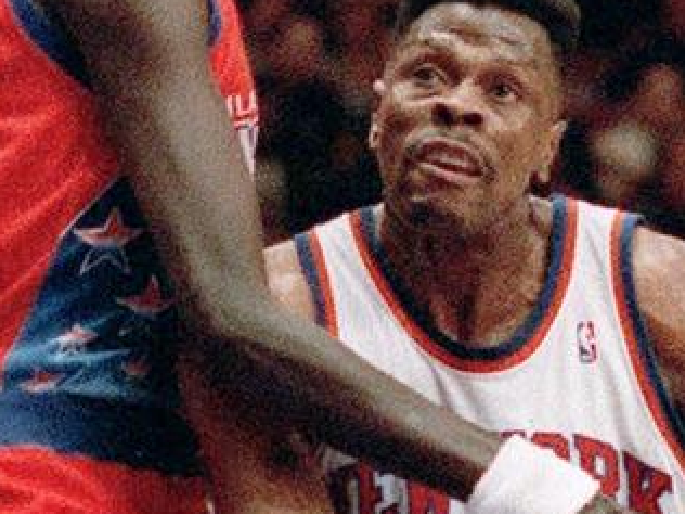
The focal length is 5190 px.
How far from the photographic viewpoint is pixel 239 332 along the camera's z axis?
5.99m

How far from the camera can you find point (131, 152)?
20.1ft

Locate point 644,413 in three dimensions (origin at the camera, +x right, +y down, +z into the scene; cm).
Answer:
(42, 21, 713)

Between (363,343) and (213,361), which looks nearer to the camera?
(213,361)

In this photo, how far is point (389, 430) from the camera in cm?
592

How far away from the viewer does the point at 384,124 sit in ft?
24.0

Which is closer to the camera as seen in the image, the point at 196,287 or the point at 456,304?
the point at 196,287

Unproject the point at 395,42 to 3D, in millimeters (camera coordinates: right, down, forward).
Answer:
(77, -313, 7562)

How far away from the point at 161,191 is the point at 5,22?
493mm

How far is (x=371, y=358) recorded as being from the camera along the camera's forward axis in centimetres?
723

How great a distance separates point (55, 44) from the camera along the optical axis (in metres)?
6.36

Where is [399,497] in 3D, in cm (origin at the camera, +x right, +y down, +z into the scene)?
(8, 32, 701)

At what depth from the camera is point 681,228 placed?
2072 cm

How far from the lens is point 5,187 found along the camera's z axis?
20.9 ft

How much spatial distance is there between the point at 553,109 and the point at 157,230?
139 cm

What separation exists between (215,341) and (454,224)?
1.23 m

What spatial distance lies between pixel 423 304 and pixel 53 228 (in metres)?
1.14

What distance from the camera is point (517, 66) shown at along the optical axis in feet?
23.7

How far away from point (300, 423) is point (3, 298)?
0.49 metres

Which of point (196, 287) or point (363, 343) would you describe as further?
point (363, 343)

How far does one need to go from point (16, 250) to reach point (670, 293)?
4.18 ft
